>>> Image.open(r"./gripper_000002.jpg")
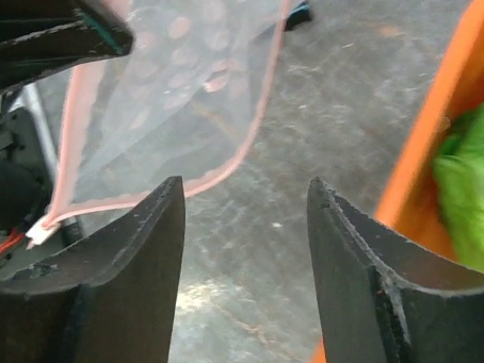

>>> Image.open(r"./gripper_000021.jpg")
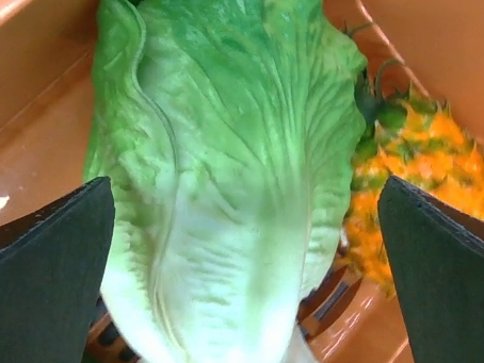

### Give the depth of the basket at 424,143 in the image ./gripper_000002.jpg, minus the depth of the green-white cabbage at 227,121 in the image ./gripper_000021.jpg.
4.0 cm

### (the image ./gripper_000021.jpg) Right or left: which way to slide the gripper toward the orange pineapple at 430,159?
right

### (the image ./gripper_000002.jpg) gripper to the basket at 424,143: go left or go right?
right

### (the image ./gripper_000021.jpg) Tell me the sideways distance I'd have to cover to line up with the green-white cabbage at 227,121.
0.6 cm left

